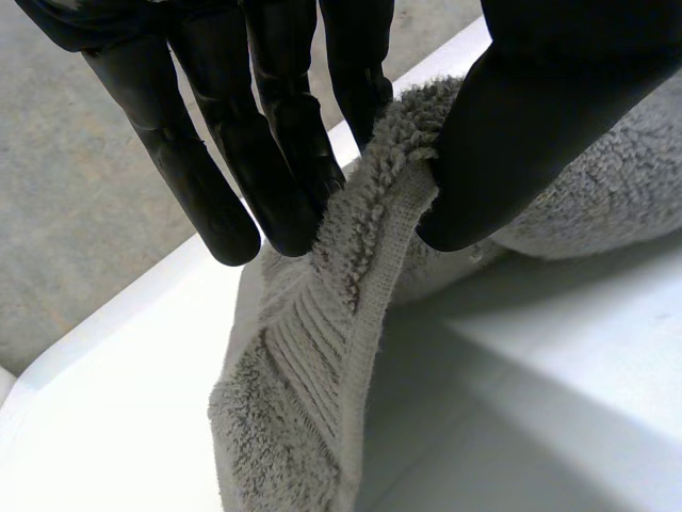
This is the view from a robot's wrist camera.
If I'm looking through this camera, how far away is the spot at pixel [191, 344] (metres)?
0.358 m
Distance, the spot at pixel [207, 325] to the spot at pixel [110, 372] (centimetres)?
11.5 cm
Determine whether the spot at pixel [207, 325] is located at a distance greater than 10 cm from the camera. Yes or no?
Yes
